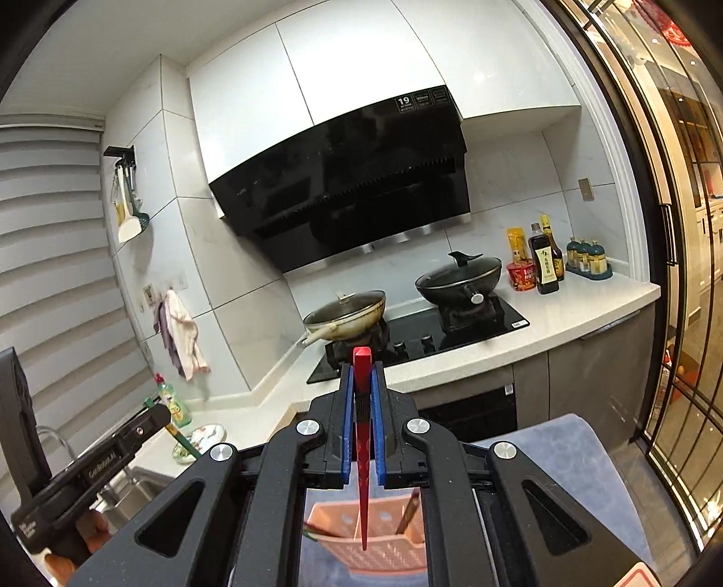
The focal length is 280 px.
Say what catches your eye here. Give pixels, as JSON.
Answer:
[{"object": "blue-grey plush cloth", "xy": [583, 456]}]

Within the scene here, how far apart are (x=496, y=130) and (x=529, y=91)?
0.269 meters

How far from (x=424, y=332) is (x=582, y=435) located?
0.685m

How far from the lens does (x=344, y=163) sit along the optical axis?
84.0 cm

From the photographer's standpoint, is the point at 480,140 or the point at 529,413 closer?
the point at 529,413

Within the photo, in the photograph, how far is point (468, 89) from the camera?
0.663 m

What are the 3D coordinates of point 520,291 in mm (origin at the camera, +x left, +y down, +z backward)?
(-657, -52, -1040)

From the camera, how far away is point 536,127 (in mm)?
885

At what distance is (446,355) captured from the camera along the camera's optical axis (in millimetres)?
796

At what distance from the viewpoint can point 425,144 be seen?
78.6cm

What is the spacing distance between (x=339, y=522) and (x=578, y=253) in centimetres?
124.7

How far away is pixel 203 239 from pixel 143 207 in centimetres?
30.9

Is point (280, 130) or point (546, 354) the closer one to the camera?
point (546, 354)

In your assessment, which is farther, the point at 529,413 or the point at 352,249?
the point at 352,249

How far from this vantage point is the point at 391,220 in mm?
1114

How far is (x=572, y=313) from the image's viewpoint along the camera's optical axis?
2.298ft

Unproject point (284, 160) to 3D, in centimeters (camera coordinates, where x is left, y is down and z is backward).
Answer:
(26.5, -48.0, -82.8)

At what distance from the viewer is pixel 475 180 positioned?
1.110 metres
